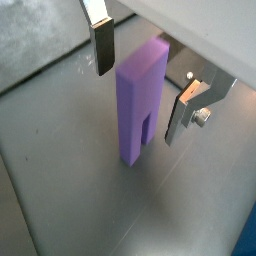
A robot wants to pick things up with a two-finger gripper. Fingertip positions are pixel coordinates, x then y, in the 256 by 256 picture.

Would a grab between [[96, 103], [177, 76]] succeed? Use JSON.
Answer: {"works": true}

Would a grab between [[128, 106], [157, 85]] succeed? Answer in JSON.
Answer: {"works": false, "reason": "too_narrow"}

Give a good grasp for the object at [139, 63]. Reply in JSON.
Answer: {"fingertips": [[115, 116], [168, 77]]}

